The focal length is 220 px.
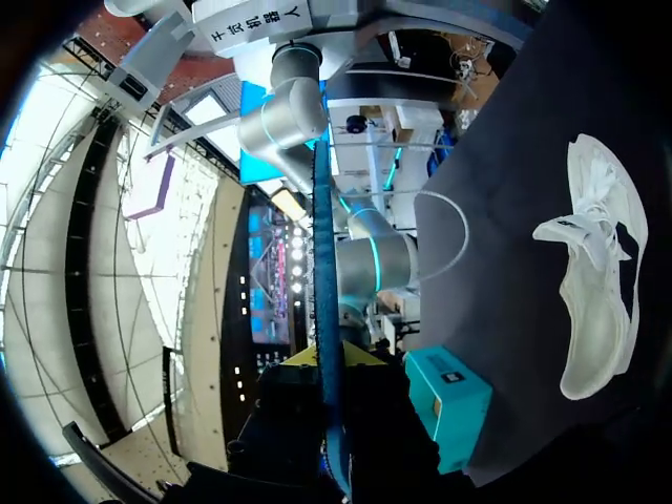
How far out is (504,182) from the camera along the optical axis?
1.104ft

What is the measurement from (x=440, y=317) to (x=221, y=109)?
10.913ft

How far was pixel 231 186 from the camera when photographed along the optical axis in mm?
5790

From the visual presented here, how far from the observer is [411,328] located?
224.3cm

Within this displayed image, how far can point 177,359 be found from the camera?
4.116m

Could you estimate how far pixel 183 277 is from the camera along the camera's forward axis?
450.7 centimetres

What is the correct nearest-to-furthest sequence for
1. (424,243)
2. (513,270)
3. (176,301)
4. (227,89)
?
(513,270) → (424,243) → (227,89) → (176,301)

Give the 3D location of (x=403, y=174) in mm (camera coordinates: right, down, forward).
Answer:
(1305, -1544, 3809)

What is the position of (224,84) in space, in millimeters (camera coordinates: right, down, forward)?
(-1346, -2124, 1854)

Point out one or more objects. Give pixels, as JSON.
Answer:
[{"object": "insole", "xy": [323, 285]}]

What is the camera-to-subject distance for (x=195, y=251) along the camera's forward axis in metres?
4.822

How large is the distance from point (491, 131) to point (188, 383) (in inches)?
260.65

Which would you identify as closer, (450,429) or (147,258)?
(450,429)

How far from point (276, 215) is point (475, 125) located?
6511 mm

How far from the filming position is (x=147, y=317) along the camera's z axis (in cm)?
361.5

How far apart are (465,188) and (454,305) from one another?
1.189ft

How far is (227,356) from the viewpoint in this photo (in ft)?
17.008
